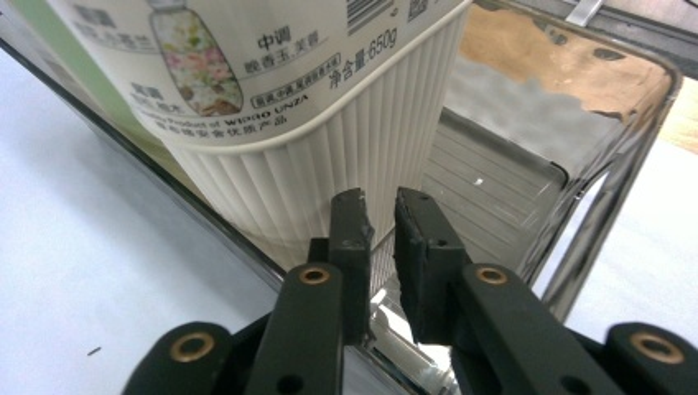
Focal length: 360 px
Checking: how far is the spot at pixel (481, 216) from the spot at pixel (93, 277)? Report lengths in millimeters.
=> Roughly 203 mm in a straight line.
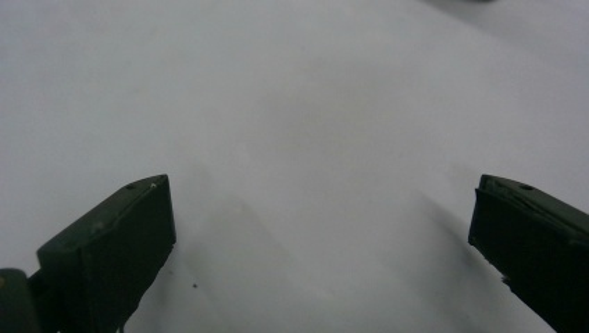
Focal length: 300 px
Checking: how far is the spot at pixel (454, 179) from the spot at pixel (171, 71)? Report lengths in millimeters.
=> Roughly 125 mm in a straight line.
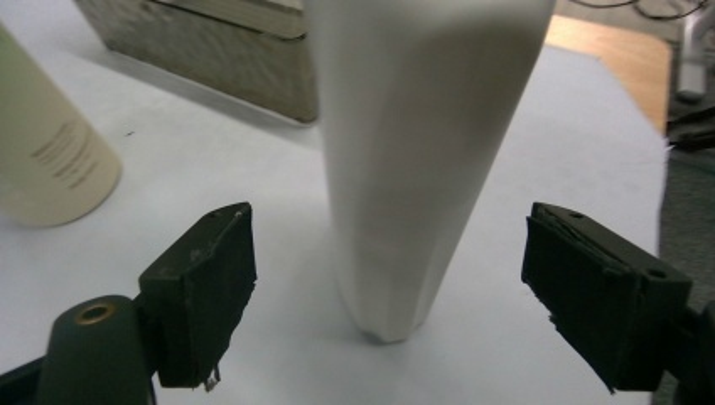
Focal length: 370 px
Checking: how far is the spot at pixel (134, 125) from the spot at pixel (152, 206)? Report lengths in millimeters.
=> Roughly 92 mm in a straight line.
